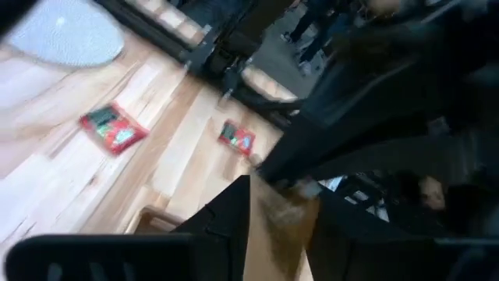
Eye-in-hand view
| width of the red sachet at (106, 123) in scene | 0.075 metres |
